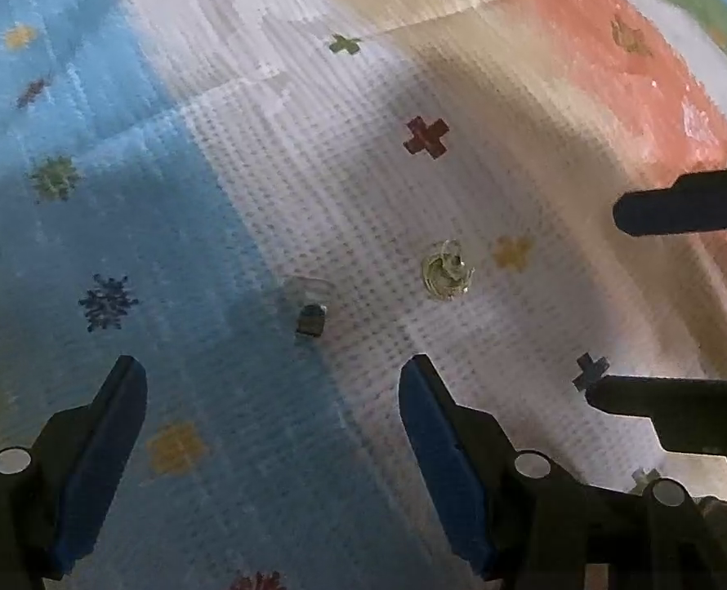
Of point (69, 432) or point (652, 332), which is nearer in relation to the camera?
point (69, 432)

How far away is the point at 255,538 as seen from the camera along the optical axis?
14.3 cm

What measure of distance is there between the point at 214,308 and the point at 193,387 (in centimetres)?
2.8

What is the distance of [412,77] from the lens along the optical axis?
0.677ft

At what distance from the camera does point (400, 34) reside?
0.706 ft

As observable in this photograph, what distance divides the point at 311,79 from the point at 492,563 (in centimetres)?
19.0

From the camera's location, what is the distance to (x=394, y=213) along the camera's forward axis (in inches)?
7.26

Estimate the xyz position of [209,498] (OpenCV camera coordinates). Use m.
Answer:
(-0.046, 0.066, 0.145)

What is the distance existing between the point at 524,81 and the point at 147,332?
7.89 inches

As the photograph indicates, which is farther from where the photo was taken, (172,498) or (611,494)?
(172,498)

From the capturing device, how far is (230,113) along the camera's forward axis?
7.40 inches

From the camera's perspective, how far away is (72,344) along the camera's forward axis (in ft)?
0.498

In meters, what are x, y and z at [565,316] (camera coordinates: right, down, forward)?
(0.078, 0.009, 0.182)

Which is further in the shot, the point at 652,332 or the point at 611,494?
the point at 652,332

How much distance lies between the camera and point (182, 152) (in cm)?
18.0

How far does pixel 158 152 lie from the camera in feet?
0.584

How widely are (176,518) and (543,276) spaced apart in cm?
15.5

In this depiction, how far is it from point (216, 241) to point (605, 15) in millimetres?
277

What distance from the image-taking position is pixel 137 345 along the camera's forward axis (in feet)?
0.512

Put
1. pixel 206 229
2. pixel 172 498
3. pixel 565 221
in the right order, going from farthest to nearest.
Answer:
pixel 565 221, pixel 206 229, pixel 172 498

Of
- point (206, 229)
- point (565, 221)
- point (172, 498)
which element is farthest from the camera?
point (565, 221)

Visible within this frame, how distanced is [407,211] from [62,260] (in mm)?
130

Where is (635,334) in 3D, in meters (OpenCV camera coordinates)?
(0.112, 0.019, 0.184)
